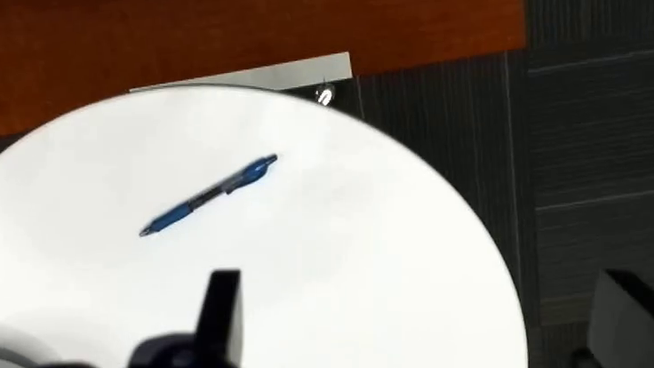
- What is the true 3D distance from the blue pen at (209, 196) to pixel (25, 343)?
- 23.4 centimeters
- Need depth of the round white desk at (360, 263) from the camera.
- 60.9 centimeters
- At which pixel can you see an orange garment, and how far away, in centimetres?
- I can't see the orange garment here.
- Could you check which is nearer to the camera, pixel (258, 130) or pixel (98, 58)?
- pixel (258, 130)
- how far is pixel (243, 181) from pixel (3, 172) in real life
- 20.4 centimeters
